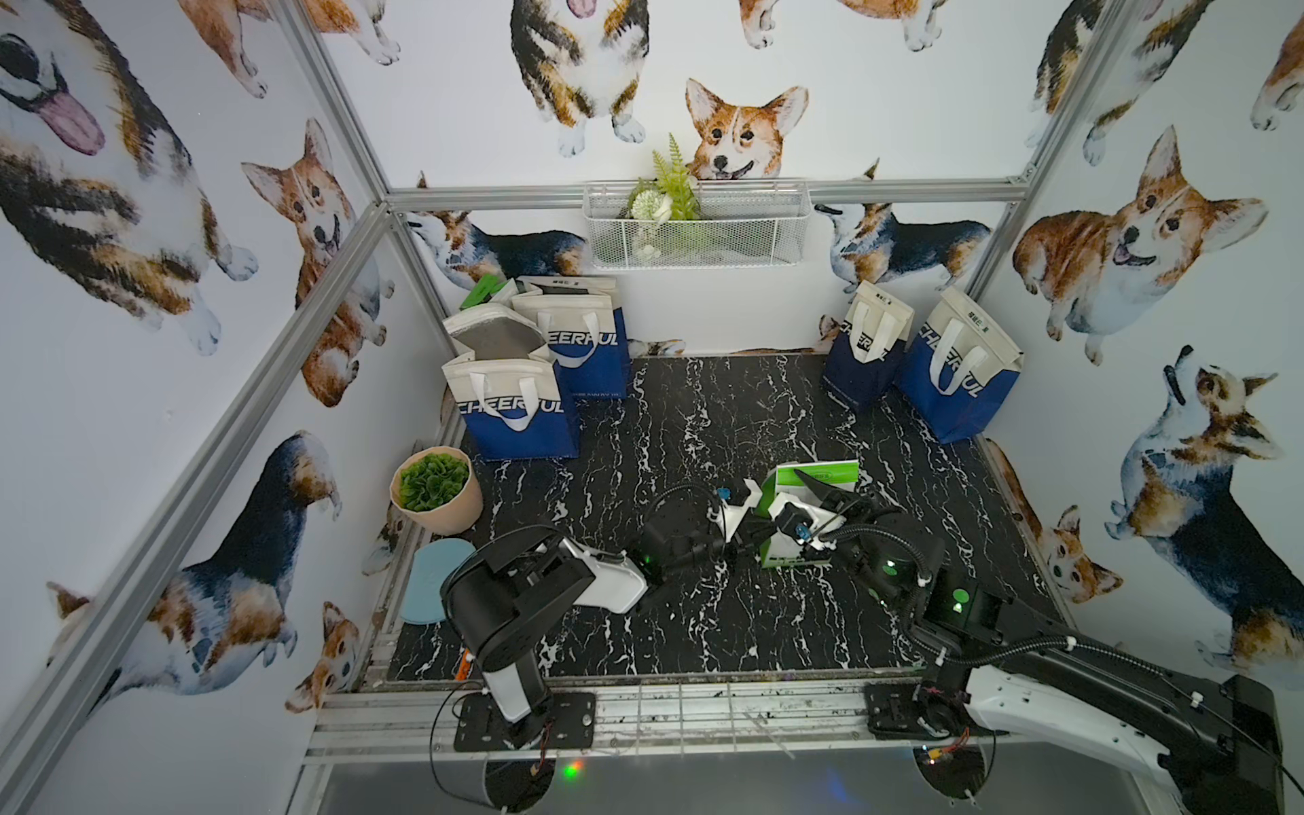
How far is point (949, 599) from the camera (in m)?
0.55
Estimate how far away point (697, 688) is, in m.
0.79
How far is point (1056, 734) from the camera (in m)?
0.56
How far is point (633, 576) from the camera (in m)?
0.65
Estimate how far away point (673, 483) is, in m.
1.02
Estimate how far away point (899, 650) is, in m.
0.82
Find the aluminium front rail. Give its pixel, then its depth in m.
(803, 709), 0.768 m
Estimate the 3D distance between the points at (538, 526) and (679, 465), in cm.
54.3
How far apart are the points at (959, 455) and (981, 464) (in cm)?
4.5
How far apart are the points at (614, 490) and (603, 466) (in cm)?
6.5
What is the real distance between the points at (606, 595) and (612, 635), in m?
0.28
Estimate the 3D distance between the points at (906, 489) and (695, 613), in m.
0.49
